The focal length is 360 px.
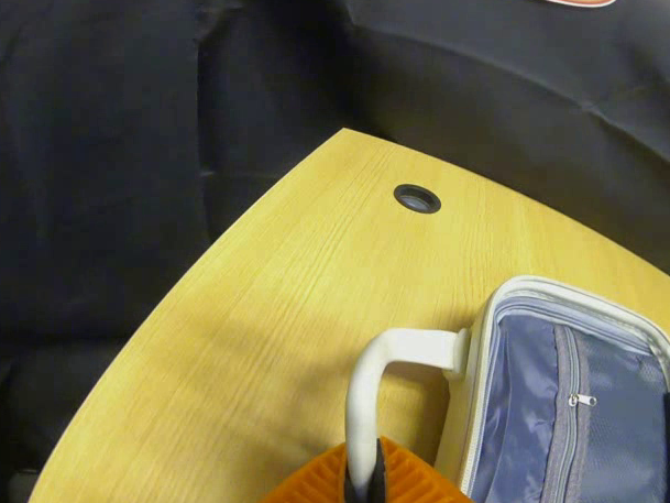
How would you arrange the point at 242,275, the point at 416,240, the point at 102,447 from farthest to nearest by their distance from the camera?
the point at 416,240, the point at 242,275, the point at 102,447

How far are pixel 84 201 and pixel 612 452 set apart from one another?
1.964 ft

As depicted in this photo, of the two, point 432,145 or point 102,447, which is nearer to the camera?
point 102,447

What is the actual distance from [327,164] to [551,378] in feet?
1.019

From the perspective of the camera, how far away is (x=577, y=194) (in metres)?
0.395

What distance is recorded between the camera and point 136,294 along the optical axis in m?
0.526

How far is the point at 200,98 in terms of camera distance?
0.422 metres

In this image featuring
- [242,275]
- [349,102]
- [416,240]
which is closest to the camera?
[242,275]

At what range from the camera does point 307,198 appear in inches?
12.32

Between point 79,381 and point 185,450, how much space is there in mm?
555

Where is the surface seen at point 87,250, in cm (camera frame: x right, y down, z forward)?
(-36.8, -1.7, 42.3)

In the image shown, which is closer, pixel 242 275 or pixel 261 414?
pixel 261 414

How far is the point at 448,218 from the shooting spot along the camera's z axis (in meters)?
0.336

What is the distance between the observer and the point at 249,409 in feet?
0.528

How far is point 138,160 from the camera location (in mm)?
397

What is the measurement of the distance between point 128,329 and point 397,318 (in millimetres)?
551

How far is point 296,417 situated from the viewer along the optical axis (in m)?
0.162

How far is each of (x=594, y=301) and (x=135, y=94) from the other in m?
0.513

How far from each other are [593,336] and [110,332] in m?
0.703

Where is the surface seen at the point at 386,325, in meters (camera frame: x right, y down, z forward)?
(0.034, 0.055, 0.222)

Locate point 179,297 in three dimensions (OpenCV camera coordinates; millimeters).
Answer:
(-100, 30, 206)

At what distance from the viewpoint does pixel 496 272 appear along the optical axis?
29.0 cm

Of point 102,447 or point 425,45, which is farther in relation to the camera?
point 425,45
